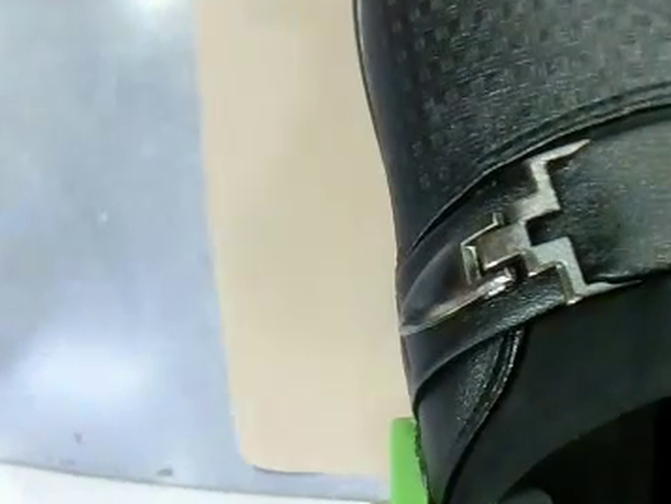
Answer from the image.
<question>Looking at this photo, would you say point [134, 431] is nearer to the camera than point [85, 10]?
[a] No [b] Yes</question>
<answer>[a]</answer>
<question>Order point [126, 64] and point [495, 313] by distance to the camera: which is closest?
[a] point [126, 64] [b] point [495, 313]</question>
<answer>[b]</answer>
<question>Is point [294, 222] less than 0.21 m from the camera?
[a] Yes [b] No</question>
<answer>[b]</answer>
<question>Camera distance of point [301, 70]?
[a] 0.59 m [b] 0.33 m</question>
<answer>[b]</answer>
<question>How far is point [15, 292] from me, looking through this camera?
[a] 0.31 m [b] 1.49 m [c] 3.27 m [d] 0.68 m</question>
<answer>[b]</answer>
